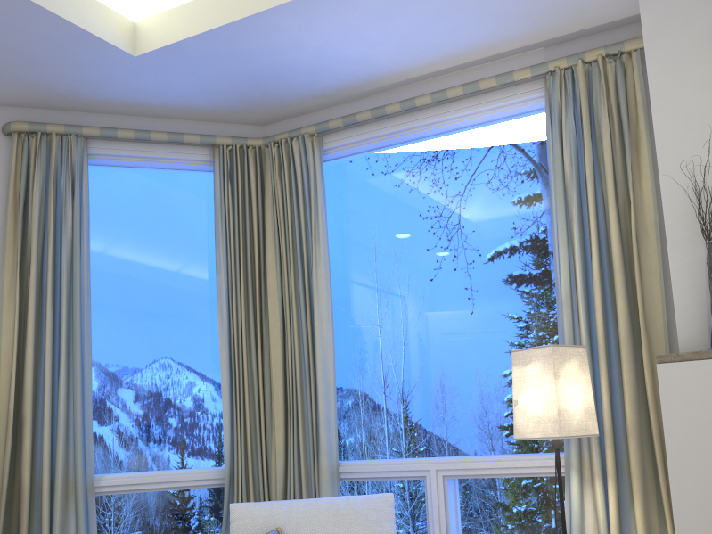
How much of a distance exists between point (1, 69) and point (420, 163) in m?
1.82

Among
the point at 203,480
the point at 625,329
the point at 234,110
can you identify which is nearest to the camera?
the point at 625,329

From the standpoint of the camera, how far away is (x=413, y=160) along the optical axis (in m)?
3.67

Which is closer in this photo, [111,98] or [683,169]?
[683,169]

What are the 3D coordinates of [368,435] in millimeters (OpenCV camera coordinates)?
(57, 765, 3551)

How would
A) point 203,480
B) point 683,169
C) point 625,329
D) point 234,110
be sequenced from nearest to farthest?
point 683,169
point 625,329
point 203,480
point 234,110

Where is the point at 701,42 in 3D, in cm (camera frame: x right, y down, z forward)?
(116, -75, 267)

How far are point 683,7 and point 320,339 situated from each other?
1.97 meters

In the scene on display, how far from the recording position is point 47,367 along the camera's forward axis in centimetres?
339

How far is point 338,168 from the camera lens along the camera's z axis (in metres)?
3.87

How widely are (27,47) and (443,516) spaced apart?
252 centimetres

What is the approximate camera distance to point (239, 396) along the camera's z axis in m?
3.66

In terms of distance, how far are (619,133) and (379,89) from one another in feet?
3.73

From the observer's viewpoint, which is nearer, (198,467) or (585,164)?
(585,164)

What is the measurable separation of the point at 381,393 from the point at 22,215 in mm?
1776

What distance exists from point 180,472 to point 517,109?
220cm

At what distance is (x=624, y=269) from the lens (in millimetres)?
2953

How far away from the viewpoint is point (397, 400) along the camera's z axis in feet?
11.5

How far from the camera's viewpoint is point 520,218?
3.37 metres

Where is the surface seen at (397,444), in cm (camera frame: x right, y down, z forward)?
(19, 79, 347)

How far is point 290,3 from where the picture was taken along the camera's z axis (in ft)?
9.64

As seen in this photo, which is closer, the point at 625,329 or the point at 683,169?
the point at 683,169

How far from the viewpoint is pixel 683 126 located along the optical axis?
2648 millimetres
